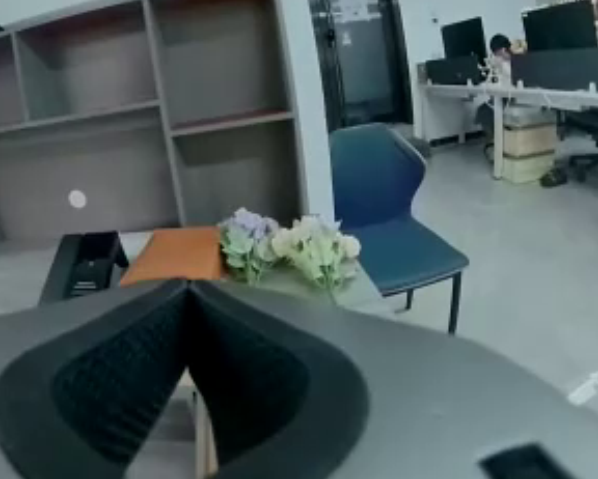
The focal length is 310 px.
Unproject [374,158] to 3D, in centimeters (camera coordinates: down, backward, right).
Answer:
(-30.5, -126.9, 31.0)

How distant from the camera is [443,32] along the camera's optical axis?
106.50 inches

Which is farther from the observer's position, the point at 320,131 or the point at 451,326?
the point at 451,326

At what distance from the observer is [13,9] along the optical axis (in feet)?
1.293

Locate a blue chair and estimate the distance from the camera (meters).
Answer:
(395, 202), 1.345 meters

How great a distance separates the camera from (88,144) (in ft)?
2.012

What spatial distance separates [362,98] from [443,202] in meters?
1.567

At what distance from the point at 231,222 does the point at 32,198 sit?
1.901 ft

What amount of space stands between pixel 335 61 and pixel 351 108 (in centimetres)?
55.8

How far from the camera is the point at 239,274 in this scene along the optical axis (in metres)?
0.577

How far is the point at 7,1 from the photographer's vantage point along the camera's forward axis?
37.7cm

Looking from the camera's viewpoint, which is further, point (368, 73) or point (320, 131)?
point (368, 73)

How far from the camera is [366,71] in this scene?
3206 millimetres

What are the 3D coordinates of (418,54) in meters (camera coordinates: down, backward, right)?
(-1.873, -3.126, 1.438)

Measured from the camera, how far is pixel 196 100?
62.8 cm

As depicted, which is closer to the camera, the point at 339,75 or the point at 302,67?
the point at 302,67

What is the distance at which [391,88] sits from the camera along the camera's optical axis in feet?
10.993

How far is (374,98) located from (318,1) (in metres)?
1.243
